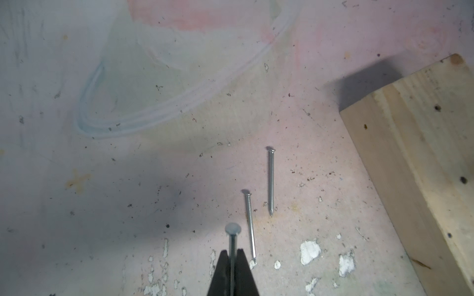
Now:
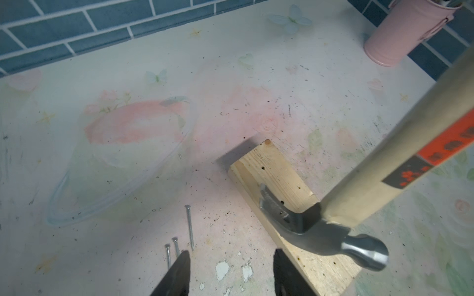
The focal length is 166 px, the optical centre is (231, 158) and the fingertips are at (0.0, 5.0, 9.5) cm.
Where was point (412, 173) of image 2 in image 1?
out of view
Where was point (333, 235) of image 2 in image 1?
out of view
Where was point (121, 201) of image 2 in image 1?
[174, 120]
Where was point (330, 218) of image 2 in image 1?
out of view
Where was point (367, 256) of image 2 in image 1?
out of view
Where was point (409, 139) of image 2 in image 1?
out of view
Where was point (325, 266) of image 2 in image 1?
out of view
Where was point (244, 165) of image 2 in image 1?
[400, 96]
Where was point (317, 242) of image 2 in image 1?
out of view
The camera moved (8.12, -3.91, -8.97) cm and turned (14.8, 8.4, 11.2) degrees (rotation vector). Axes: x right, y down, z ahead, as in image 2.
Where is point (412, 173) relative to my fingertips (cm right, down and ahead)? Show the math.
In image 1: out of view, so can't triangulate
Depth: about 9.6 cm
Right of the camera = (x - centre x) * depth / focal length = (412 - 231) * 9.6 / 166 = 10.5 cm
Down from the camera = (y - centre y) * depth / focal length = (173 - 158) * 9.6 / 166 = 0.9 cm
From the fingertips = (right, down, depth) - fingertips = (10.5, 0.9, 9.6) - (0.0, 5.0, 9.5) = (10.5, -4.1, 0.1) cm
Between the fingers? no
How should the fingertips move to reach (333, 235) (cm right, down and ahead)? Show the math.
In image 1: out of view, so can't triangulate
Depth: about 13.8 cm
Right of the camera: about 8.5 cm
Down from the camera: about 6.0 cm
From the fingertips = (right, down, depth) - fingertips = (8.5, 6.0, 13.8) - (0.0, 5.0, 9.5) = (8.5, 1.0, 4.3) cm
Between the fingers? no
